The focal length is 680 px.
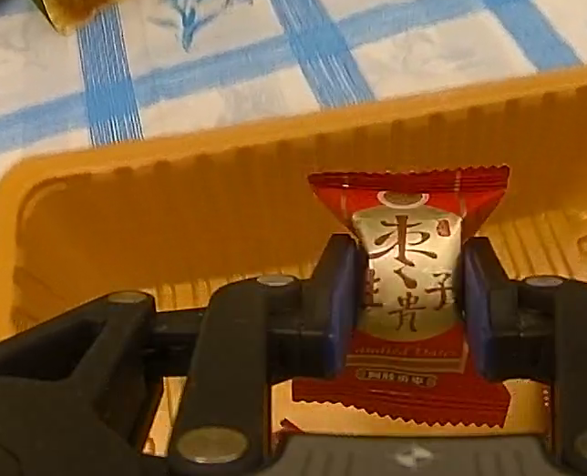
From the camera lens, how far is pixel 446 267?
131 millimetres

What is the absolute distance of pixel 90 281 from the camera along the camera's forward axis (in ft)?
0.91

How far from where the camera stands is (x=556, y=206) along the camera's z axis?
11.49 inches

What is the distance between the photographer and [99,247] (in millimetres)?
273

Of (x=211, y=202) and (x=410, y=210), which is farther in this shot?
(x=211, y=202)

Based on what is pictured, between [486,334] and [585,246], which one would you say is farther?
[585,246]

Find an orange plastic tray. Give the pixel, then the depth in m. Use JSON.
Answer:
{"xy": [340, 129], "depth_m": 0.249}

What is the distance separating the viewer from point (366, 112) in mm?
252

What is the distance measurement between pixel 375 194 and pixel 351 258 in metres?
0.02

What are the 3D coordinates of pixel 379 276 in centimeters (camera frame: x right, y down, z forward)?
(1.7, 0.8, 13.4)

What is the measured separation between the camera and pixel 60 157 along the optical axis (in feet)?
0.83

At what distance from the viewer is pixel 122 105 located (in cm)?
35.6

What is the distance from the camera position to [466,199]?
0.458 ft

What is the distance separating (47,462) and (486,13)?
14.37 inches

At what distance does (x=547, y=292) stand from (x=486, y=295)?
1.1 cm

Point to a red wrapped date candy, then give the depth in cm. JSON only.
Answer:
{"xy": [408, 238], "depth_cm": 13.6}

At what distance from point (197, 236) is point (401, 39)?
0.17 m

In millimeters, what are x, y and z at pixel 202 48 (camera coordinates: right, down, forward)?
(-53, -105, 372)

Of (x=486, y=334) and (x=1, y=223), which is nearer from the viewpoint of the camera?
(x=486, y=334)
